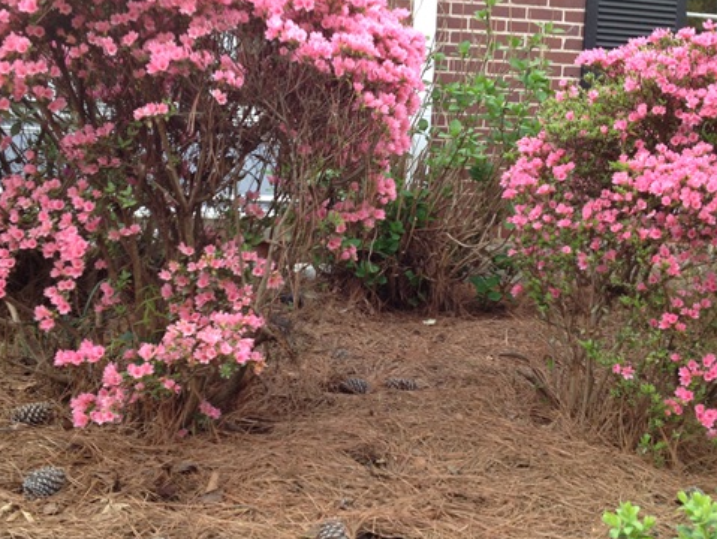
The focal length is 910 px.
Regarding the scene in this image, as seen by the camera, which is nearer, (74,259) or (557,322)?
(74,259)

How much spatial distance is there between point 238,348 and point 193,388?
12.1 inches

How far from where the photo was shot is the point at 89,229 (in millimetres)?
2618

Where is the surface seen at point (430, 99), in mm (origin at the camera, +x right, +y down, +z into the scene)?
(390, -923, 4953)

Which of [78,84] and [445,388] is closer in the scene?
[78,84]

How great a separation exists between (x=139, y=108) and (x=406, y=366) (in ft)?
5.58

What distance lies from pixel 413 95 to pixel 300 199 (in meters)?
0.49

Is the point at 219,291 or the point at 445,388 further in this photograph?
the point at 445,388

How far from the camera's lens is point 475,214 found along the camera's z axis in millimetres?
4665

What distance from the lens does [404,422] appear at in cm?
293

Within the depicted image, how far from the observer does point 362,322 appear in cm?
443

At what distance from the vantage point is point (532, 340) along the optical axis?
411 centimetres

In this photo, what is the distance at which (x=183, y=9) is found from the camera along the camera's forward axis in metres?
2.29

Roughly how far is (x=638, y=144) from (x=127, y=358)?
1650 millimetres

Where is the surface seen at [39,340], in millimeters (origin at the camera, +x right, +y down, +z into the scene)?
(-1117, 249, 3182)

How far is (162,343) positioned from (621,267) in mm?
1381

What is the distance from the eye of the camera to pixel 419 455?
267cm

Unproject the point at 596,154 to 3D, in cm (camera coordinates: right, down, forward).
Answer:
(77, -37, 298)

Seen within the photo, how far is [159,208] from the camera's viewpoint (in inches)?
107

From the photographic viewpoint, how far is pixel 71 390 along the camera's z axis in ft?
9.71

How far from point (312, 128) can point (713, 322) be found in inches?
51.0
